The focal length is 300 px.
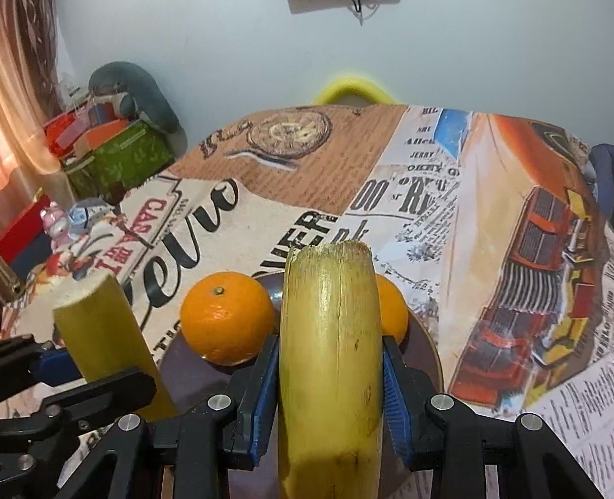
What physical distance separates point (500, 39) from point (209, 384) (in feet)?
4.153

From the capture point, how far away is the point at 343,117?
1.527 ft

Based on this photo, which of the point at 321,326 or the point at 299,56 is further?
the point at 299,56

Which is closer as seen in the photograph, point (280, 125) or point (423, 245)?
point (423, 245)

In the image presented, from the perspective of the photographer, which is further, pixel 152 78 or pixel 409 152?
pixel 152 78

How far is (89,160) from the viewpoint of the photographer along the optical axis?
111.6 centimetres

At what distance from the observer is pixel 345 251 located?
108 mm

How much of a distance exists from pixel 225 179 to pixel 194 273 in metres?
0.142

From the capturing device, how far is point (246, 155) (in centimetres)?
41.1

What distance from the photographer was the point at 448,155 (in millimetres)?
335

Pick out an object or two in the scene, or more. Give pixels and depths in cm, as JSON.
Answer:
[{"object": "plate", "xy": [427, 354], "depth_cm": 17.7}, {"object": "oranges", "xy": [228, 317], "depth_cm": 18.2}]

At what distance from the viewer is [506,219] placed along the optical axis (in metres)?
0.245

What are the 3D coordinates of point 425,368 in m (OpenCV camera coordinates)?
(0.074, 0.074, 0.171)

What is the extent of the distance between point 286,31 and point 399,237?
1.120 m

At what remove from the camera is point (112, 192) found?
3.892 feet

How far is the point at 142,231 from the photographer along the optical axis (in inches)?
14.60

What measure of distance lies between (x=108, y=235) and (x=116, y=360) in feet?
1.093

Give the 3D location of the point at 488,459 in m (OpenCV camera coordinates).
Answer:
(0.047, 0.054, 0.055)
